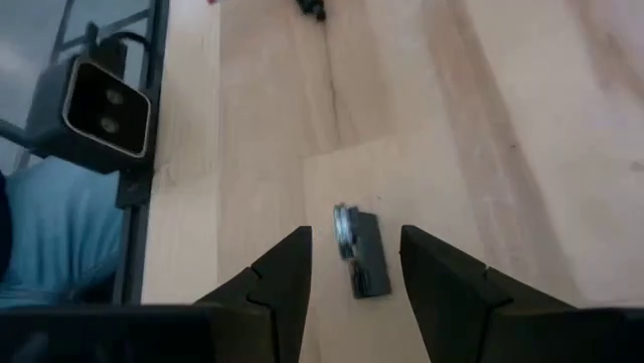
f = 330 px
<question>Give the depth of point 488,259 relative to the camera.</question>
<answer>12.0cm.</answer>
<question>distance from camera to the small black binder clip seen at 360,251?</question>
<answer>12.6cm.</answer>
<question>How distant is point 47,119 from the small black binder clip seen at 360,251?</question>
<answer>15.2cm.</answer>
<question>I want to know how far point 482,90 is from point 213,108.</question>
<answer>14.2cm.</answer>
